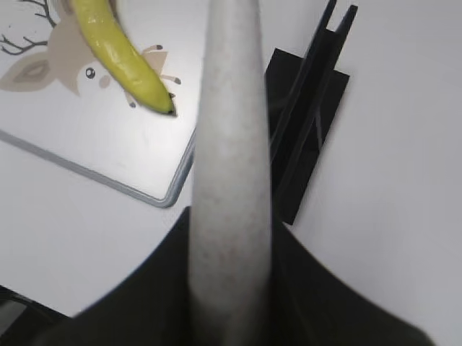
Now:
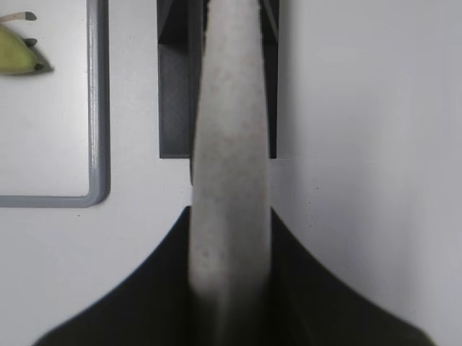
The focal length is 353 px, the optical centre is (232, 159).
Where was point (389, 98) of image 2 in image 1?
[385, 214]
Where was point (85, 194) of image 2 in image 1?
[161, 198]
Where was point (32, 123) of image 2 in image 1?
[150, 142]
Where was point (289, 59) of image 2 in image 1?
[325, 163]
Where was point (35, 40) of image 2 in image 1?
[174, 95]
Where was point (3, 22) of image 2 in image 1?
[161, 79]
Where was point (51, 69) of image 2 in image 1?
[176, 115]
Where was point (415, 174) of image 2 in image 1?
[387, 274]
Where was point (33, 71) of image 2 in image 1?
[166, 113]
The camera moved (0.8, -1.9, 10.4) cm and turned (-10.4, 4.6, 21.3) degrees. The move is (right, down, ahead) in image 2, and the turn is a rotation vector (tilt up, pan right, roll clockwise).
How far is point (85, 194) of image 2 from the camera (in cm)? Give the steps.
Same point in image 1: (161, 198)
Lens distortion: small
Corrected for the turn = (161, 198) rotated by (10.4, -4.6, -21.3) degrees = (140, 164)
Parallax in x = 140 − 85 = 55 px
Pixels from centre = 140 − 232 = -92 px
Depth = (focal length × move right − pixels from centre × move ahead) ÷ parallax = (353 × 0.8 − (-92) × 10.4) ÷ 55 = (282.4 − (-956.8)) ÷ 55 = 1239.2 ÷ 55 = 22.5 cm
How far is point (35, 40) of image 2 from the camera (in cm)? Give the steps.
Same point in image 1: (174, 95)
Lens distortion: small
Corrected for the turn = (174, 95) rotated by (10.4, -4.6, -21.3) degrees = (109, 59)
Parallax in x = 109 − 35 = 74 px
Pixels from centre = 109 − 232 = -123 px
Depth = (focal length × move right − pixels from centre × move ahead) ÷ parallax = (353 × 0.8 − (-123) × 10.4) ÷ 74 = (282.4 − (-1279.2)) ÷ 74 = 1561.6 ÷ 74 = 21.1 cm
